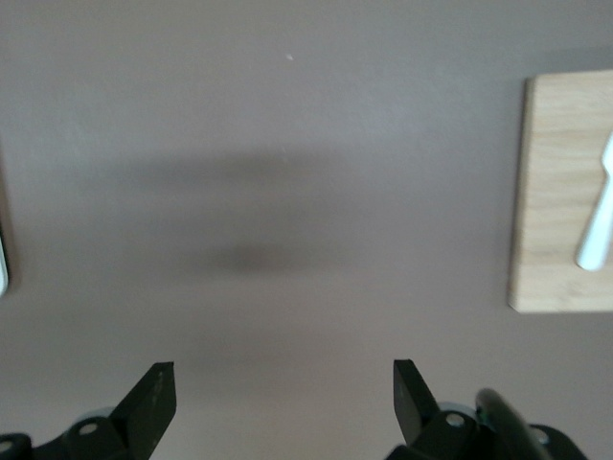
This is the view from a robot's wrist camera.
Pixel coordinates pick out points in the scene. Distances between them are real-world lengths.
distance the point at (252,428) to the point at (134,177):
13.0 inches
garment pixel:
not in this picture
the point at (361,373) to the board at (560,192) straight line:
11.3 inches
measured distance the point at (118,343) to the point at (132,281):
3.3 inches
